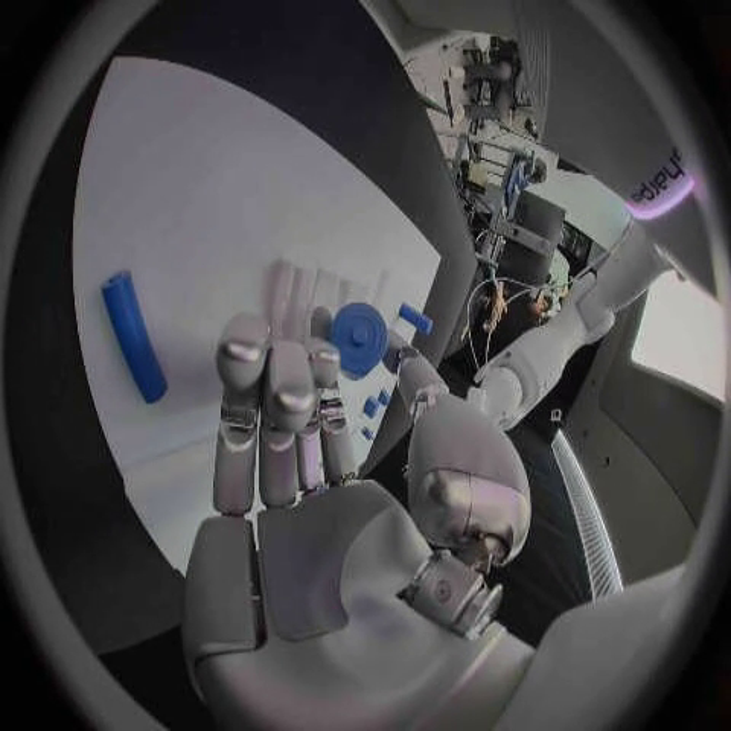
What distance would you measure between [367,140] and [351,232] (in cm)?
6.2

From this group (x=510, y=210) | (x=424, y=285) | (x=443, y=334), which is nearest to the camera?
(x=424, y=285)

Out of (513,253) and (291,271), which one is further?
(513,253)

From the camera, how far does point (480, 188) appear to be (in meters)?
0.972

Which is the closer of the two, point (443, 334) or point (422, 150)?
point (422, 150)

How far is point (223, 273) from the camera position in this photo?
0.095 metres

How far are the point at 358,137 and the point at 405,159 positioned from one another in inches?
2.66

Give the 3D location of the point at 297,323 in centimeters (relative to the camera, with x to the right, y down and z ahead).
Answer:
(-4.8, -2.5, 15.1)

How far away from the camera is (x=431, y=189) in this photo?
0.694 feet

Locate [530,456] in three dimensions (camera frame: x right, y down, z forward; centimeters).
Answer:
(165.0, 71.4, 150.4)

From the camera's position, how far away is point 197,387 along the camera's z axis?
10.6cm

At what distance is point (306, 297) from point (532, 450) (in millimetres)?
2370

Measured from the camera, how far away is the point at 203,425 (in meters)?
0.117

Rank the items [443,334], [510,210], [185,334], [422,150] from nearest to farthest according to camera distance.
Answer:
[185,334] → [422,150] → [443,334] → [510,210]

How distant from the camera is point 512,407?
0.309 m

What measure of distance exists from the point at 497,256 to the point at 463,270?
3.008ft

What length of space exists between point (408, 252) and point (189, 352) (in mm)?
231

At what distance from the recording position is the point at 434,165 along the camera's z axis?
19.4 cm

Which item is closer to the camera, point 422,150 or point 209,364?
point 209,364

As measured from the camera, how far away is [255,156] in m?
0.078

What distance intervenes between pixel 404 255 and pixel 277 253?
15.6 cm

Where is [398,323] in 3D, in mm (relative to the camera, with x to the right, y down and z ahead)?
(52, -45, 278)

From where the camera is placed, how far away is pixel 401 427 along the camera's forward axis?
0.617 meters
